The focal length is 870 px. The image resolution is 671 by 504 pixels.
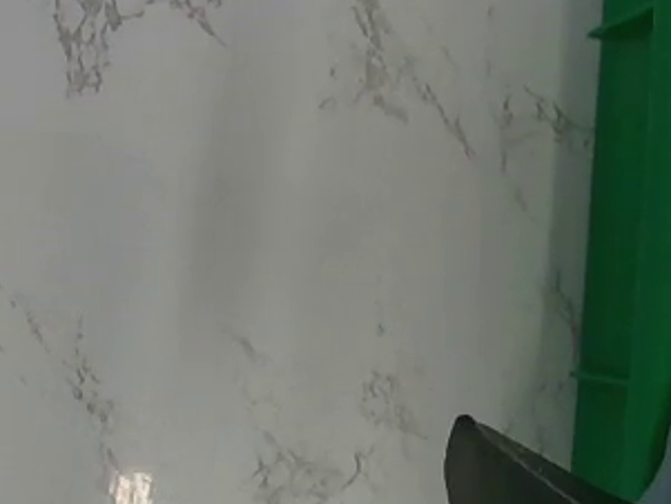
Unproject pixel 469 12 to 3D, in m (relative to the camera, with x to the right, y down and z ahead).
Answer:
(0.047, -0.087, 0.336)

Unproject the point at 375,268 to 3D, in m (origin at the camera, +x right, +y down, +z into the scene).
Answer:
(0.014, 0.006, 0.321)

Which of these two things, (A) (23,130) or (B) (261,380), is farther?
(B) (261,380)

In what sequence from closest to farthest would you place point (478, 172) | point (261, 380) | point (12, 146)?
1. point (12, 146)
2. point (261, 380)
3. point (478, 172)

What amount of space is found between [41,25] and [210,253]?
9.5cm

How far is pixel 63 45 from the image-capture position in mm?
289

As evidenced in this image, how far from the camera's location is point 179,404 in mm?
297

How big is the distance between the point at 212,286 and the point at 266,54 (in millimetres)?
83

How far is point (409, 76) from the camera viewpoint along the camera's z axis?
32.8 centimetres

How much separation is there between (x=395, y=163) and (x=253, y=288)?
0.069m

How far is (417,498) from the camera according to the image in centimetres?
32.3

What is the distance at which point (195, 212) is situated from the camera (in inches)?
11.86

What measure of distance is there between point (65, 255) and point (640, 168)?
7.77 inches

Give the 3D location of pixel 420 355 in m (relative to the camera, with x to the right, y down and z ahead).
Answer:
(0.030, 0.038, 0.325)

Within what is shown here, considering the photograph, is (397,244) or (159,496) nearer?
(159,496)

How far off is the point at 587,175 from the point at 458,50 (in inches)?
2.71

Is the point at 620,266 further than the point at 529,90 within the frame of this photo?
No

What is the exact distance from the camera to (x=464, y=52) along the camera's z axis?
1.097ft

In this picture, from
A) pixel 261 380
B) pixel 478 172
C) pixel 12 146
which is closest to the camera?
pixel 12 146

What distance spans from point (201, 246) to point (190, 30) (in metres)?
0.075

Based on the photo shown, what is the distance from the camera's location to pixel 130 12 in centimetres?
29.7

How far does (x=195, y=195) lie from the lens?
11.87 inches

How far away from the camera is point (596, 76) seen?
351 millimetres
